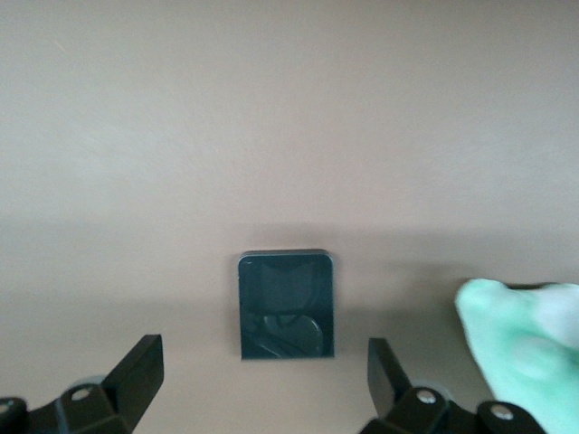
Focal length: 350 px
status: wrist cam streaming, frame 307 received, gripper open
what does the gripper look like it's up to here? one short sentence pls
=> It seems to be lining up to pick up the dark, glossy rectangular object between its fingers.
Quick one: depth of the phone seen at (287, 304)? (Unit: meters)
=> 0.277 metres
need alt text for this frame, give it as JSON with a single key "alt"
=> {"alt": "Wrist camera view of a dark glossy rectangle on a pale surface between two black gripper fingers, with a mint green item at the right edge"}
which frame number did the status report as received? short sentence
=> The status reported frame 307 as received.
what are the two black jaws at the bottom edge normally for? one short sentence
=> They are normally used to grip and hold objects.
